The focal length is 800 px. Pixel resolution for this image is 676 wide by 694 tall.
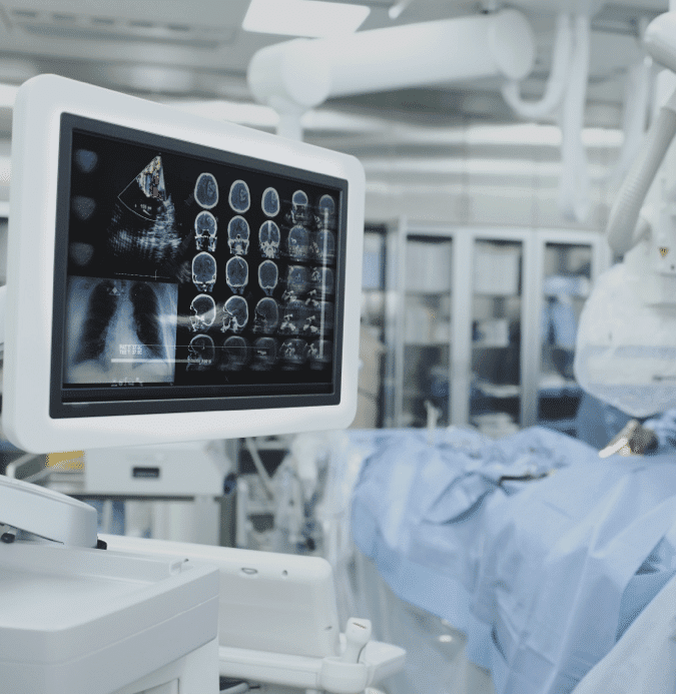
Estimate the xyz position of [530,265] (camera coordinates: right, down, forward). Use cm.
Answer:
(121, -51, 507)

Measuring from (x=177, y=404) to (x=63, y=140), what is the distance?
0.86ft

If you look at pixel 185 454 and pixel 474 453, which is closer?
pixel 185 454

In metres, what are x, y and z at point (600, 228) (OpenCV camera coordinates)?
(1.77, -0.80, 5.41)

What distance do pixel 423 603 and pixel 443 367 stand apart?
2715 mm

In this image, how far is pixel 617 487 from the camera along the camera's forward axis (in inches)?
71.8

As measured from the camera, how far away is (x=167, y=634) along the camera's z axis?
0.70 m

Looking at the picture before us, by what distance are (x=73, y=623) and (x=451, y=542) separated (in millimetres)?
1948

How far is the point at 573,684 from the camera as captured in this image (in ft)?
5.31

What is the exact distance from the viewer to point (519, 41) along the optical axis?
2602 millimetres

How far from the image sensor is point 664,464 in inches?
76.0

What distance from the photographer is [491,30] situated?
97.9 inches

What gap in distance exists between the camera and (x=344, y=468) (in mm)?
2971

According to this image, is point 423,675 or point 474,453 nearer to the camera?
point 423,675

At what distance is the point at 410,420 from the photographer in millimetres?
5031

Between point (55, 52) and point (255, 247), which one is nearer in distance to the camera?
point (255, 247)

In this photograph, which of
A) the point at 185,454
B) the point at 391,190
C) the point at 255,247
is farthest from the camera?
the point at 391,190

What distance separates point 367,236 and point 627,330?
337cm

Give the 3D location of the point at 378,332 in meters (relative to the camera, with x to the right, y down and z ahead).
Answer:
(0.25, -0.09, 4.96)

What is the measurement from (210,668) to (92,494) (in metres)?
1.69

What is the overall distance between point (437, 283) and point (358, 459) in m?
2.21

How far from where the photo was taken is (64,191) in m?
0.68

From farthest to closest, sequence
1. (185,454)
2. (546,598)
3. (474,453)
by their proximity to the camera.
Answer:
1. (474,453)
2. (185,454)
3. (546,598)
